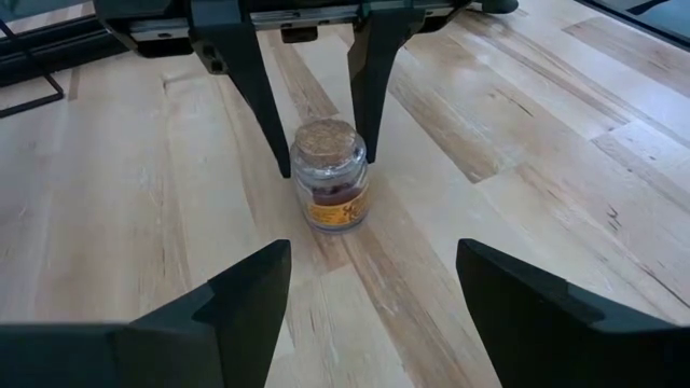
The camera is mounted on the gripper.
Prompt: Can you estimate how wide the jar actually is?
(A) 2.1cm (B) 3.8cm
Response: (B)

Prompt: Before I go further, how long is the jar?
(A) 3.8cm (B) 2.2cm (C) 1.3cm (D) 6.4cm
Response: (D)

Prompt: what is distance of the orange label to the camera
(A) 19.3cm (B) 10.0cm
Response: (A)

